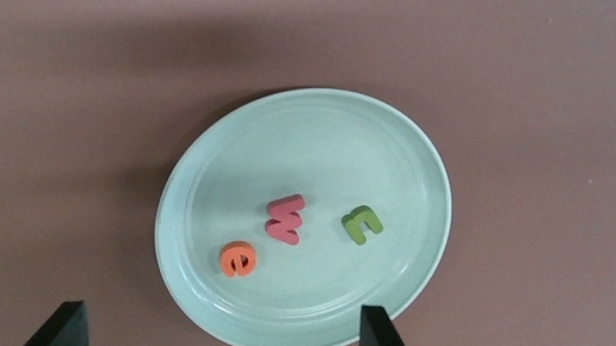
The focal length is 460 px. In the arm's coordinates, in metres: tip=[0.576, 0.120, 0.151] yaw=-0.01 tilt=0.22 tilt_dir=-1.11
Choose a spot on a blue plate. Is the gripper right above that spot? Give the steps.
Blue plate: pixel (342, 149)
Where the gripper would land: (216, 169)
Offset right in the image ≈ 0.084 m
Offset up in the image ≈ 0.010 m
Image right, in the arm's axes = (cos(yaw), sin(yaw)) = (cos(-0.01), sin(-0.01)) = (1.000, -0.010)
Image up, in the arm's axes = (-sin(yaw), cos(yaw)) = (0.010, 1.000)
Move = offset right · image right + offset up · image up = 0.084 · (1.000, -0.010) + 0.010 · (0.010, 1.000) = (0.084, 0.009) m
Goal = tip + move = (0.576, 0.120) + (0.084, 0.009) = (0.660, 0.129) m
Length of the move = √(0.084² + 0.009²) = 0.084 m
Lined up (within 0.02 m)? 0.084 ≥ 0.02, so no
